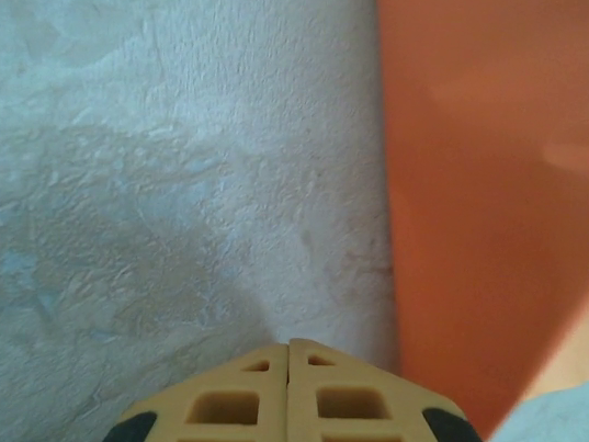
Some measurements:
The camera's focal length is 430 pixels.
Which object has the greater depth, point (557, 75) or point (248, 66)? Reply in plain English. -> It's point (248, 66).
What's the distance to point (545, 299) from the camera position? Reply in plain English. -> Close to 69 mm.
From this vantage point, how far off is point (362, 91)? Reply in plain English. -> The depth is 111 mm.
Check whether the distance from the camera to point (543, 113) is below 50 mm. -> no
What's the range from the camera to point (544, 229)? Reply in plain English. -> The depth is 68 mm.
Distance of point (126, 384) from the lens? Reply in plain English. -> Maybe 85 mm.
